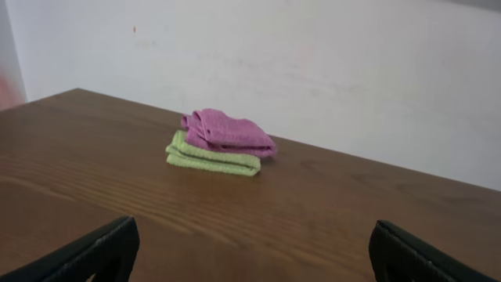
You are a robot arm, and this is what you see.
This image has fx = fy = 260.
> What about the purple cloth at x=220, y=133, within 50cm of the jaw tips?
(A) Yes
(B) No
A
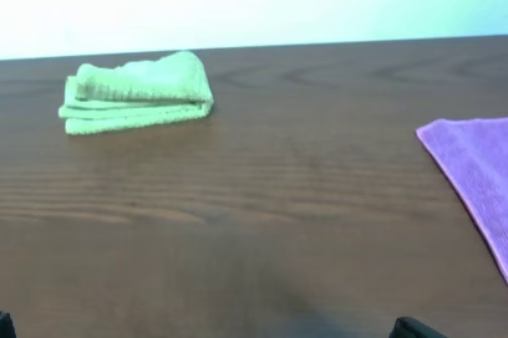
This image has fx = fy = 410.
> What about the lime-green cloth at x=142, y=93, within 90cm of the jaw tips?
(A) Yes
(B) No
A
